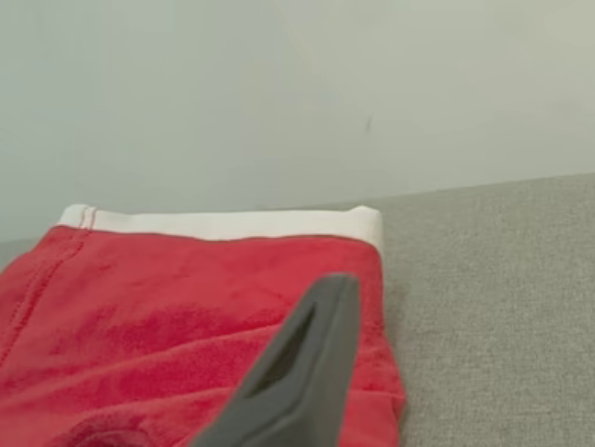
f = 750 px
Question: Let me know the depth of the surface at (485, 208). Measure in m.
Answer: It's about 0.450 m away.

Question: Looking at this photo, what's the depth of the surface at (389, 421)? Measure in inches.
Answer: 10.6 in or so.

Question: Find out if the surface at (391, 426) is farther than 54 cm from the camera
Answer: No.

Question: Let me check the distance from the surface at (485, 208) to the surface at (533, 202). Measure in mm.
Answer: Looks like 31 mm.

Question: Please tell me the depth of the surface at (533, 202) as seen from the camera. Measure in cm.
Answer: Estimated at 44.2 cm.

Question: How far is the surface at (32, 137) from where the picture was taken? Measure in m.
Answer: The depth is 0.805 m.

